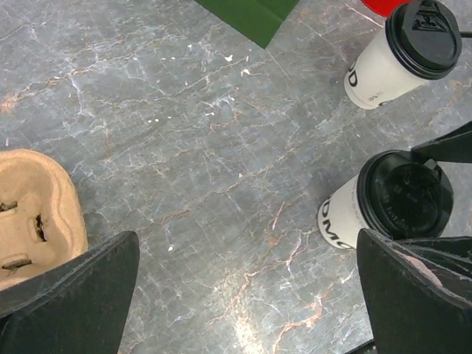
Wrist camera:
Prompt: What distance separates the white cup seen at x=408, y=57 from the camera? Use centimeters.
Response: about 38.0 centimeters

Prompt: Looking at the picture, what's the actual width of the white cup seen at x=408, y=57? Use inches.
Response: about 3.0 inches

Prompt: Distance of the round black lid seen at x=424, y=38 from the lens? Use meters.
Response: about 0.383 meters

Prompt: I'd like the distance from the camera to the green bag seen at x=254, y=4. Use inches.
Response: about 16.1 inches

